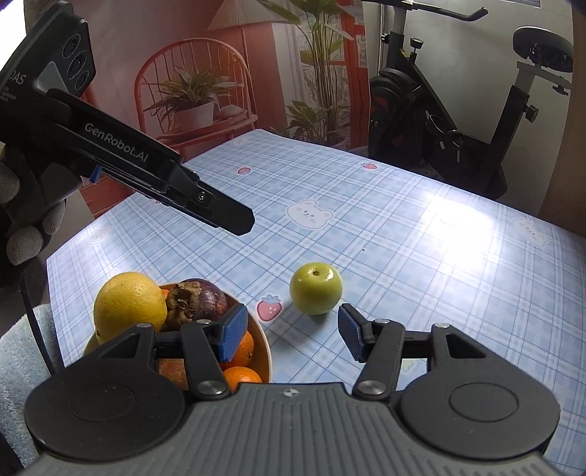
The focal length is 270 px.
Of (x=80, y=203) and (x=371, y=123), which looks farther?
(x=371, y=123)

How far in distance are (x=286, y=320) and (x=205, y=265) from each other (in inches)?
4.91

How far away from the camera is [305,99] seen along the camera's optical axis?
3.037 ft

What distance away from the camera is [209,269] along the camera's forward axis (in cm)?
29.7

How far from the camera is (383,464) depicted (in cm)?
3.3

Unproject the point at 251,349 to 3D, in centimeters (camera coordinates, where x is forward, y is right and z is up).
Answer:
(18.1, -2.8, -7.7)

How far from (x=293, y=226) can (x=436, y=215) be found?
0.184 m

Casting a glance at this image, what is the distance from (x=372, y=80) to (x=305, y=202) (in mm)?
988

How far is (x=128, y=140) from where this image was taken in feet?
0.306

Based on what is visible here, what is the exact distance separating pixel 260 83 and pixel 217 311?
87.1 cm

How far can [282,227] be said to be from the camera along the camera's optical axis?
1.103 feet

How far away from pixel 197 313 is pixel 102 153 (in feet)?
0.430

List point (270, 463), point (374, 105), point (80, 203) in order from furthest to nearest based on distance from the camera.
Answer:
point (374, 105), point (80, 203), point (270, 463)

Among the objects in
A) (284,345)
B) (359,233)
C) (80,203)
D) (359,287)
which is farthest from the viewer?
(80,203)

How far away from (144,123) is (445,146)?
952 millimetres

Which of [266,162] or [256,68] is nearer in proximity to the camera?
[266,162]

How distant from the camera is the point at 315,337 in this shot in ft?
0.712

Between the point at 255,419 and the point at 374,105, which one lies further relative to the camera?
the point at 374,105

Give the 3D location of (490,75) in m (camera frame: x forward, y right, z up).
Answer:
(0.762, 0.860, 0.713)

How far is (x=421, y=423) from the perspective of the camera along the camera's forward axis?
42mm

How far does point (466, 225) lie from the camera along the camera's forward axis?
290 mm

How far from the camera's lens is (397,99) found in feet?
3.208

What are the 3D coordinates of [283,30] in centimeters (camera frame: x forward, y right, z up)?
(72.8, -2.3, 72.3)
